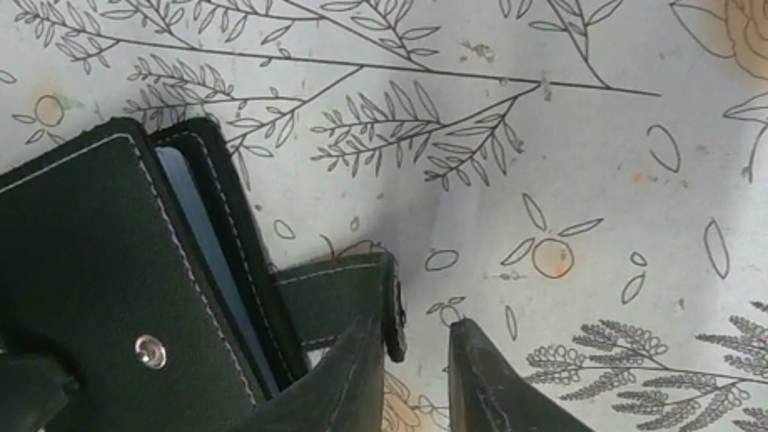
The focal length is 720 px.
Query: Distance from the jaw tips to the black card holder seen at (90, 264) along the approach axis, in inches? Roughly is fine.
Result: 1 inch
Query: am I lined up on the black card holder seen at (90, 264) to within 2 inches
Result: no
